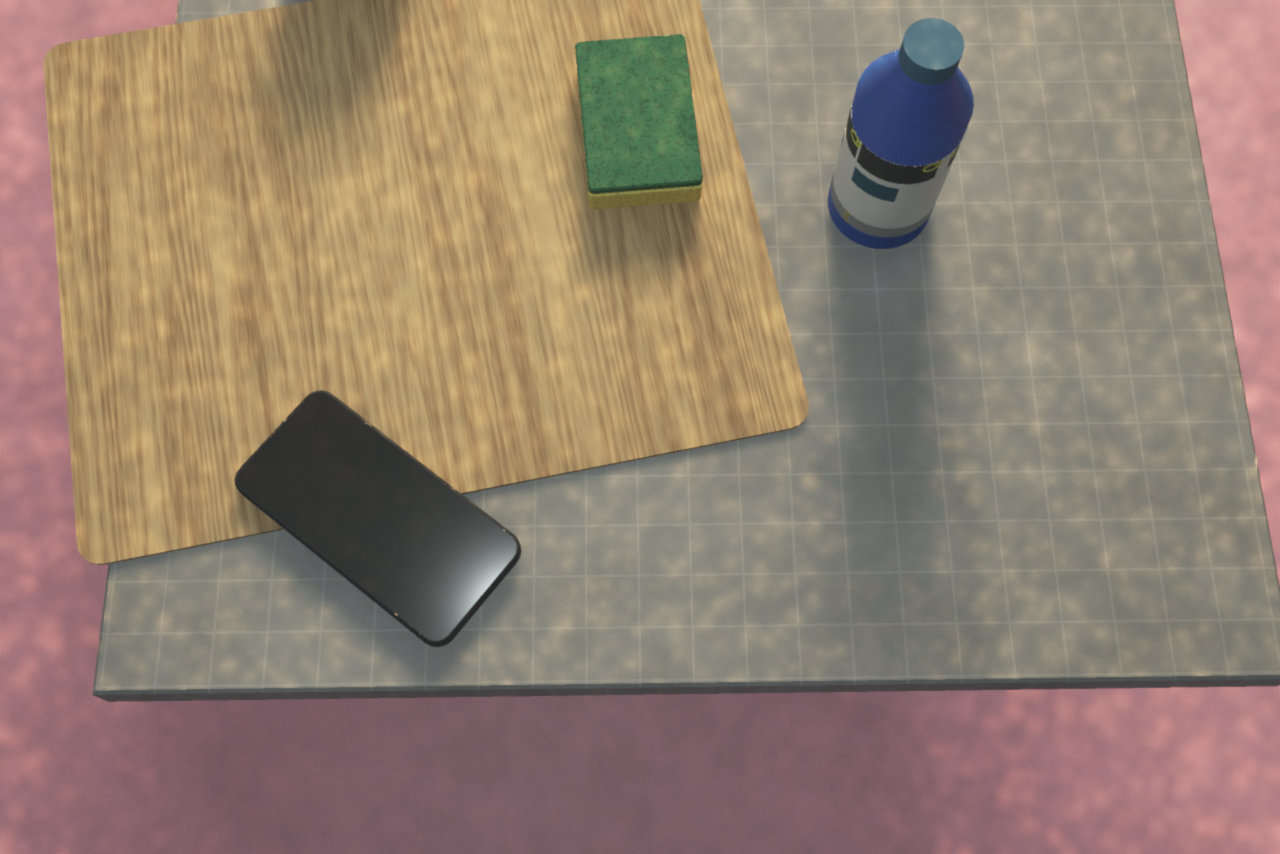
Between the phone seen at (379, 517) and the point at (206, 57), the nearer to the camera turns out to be the phone seen at (379, 517).
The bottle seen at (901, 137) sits 0.697 m from the camera.
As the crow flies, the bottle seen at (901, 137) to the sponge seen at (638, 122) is 0.172 m.
